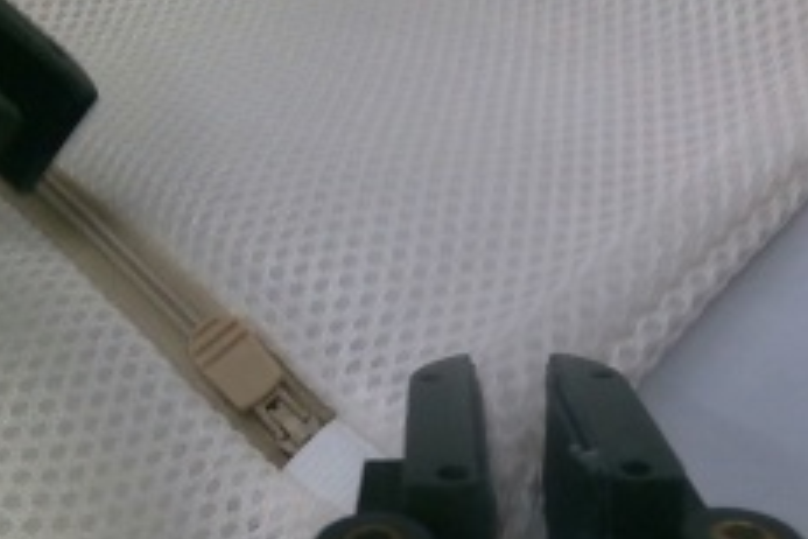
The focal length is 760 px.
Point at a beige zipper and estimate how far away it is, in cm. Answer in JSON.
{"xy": [211, 344], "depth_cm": 11.5}
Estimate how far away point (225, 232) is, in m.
0.14
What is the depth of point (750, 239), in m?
0.12
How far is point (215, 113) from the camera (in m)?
0.17
